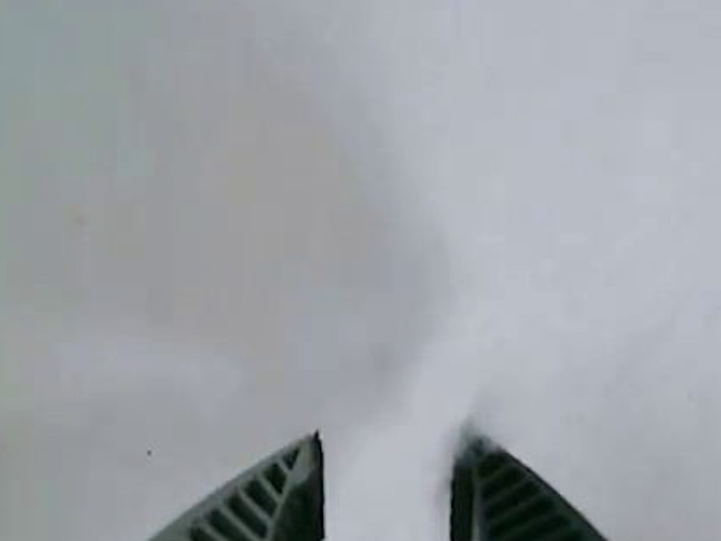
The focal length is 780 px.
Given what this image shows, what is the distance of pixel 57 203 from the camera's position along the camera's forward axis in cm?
14.1

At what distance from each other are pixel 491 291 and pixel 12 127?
91 mm

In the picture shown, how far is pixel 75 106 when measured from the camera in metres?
0.14

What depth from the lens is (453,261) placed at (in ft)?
0.48

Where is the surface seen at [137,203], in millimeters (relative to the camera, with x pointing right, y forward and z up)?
(-40, 142, 12)

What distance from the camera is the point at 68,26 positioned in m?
0.14

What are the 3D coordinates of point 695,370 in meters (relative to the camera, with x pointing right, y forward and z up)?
(0.066, 0.152, -0.020)

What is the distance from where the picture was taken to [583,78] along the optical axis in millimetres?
151

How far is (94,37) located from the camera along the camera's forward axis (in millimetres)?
142

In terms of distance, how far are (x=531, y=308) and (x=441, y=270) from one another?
0.02 m

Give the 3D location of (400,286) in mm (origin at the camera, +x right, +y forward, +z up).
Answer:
(7, 147, -3)

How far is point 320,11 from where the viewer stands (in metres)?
0.15

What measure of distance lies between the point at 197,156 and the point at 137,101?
0.01m

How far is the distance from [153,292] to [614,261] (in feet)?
0.29

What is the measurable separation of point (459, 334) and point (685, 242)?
0.05 m

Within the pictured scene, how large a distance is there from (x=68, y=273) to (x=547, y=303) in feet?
0.29

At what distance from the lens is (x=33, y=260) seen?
14.0 centimetres

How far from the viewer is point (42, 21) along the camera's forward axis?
14.1 centimetres
